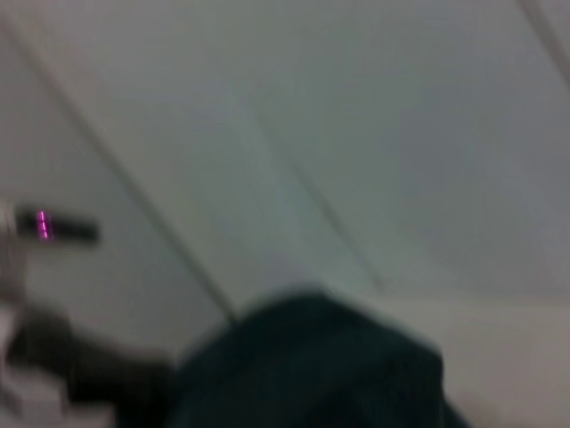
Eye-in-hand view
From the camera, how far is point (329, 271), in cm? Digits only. 77.1
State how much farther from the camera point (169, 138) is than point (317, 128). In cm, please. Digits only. 32.1
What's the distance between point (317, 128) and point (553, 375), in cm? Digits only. 31.1
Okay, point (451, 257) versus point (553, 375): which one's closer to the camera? point (553, 375)
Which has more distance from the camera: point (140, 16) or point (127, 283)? point (127, 283)
